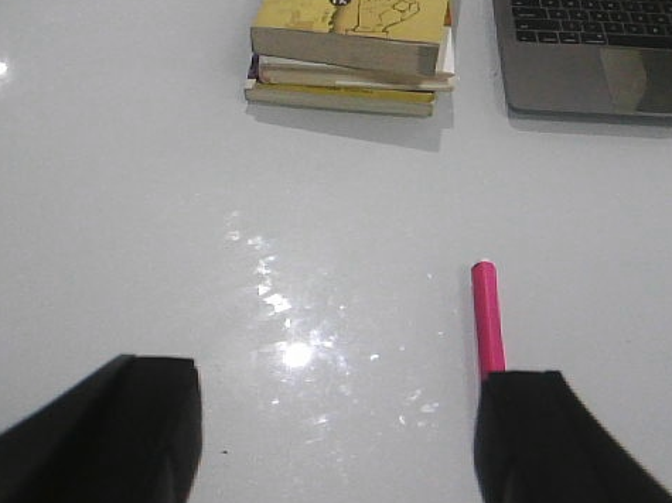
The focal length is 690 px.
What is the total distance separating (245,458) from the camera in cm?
38.6

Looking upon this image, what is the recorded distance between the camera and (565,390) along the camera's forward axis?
0.106 meters

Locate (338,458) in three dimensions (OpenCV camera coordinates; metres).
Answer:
(0.002, 0.115, 0.387)

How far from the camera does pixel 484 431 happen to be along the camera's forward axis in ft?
0.353

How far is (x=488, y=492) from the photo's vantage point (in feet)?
0.342

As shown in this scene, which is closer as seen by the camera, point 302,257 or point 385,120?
point 302,257

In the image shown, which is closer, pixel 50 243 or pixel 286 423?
pixel 286 423

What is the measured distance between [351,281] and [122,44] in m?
0.321

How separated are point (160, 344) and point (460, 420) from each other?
0.613 feet

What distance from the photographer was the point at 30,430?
0.288 feet

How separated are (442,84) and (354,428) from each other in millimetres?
293

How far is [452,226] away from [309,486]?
21.0cm

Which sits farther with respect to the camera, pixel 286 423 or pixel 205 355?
pixel 205 355

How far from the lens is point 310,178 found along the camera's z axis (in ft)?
1.708

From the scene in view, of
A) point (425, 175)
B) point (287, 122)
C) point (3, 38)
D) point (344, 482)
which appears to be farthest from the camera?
point (3, 38)

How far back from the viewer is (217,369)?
0.420 m

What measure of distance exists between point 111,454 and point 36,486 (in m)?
0.014

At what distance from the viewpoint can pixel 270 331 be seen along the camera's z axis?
1.432 ft

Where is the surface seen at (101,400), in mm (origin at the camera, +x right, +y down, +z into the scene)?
(-33, 21, 99)

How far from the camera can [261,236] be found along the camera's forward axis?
0.484 m

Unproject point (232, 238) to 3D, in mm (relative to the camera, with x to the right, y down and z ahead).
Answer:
(-72, -9, 483)

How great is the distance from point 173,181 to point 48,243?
9.6 cm

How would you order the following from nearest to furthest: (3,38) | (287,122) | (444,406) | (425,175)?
(444,406)
(425,175)
(287,122)
(3,38)
